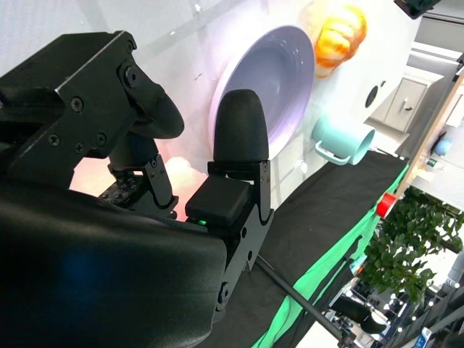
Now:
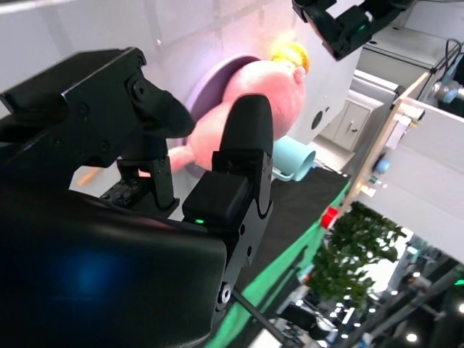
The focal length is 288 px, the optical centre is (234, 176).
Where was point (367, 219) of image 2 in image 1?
[423, 206]
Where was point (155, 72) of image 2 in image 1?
[194, 43]
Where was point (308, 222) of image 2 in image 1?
[363, 211]
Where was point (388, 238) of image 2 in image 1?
[449, 226]
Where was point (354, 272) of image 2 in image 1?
[410, 263]
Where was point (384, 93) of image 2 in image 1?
[445, 64]
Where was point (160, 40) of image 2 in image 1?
[199, 5]
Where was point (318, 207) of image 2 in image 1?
[374, 194]
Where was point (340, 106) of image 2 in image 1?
[397, 81]
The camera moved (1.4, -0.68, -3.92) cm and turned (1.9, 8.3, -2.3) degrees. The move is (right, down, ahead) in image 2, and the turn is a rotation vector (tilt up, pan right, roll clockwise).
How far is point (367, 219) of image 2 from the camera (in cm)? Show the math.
In image 1: (423, 206)
Lens distortion: small
Without the rotation = (423, 206) rotated by (-1.9, -8.3, 2.3) degrees = (367, 219)
Disparity in x = 367 - 367 = 0 px, too small to triangulate
Depth by eye ≈ 377.0 cm
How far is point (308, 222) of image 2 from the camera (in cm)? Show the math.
In image 1: (363, 211)
Lens distortion: small
Without the rotation = (363, 211) rotated by (-1.9, -8.3, 2.3) degrees = (315, 223)
Disparity in x = 315 - 308 = 7 px, too small to triangulate
Depth by eye ≈ 107.1 cm
